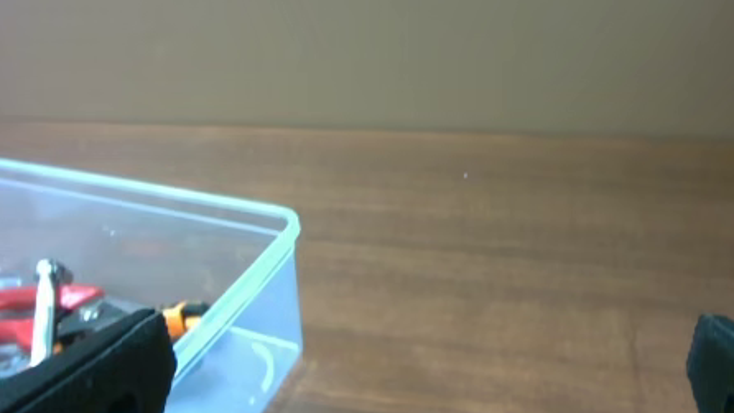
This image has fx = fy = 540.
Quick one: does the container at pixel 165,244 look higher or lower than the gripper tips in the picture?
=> Higher
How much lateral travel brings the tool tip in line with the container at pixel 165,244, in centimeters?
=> Left 19.2 cm
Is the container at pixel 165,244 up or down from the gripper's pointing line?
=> Down
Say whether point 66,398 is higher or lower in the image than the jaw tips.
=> Lower
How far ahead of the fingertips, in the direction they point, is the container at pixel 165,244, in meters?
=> Roughly 0.241 m
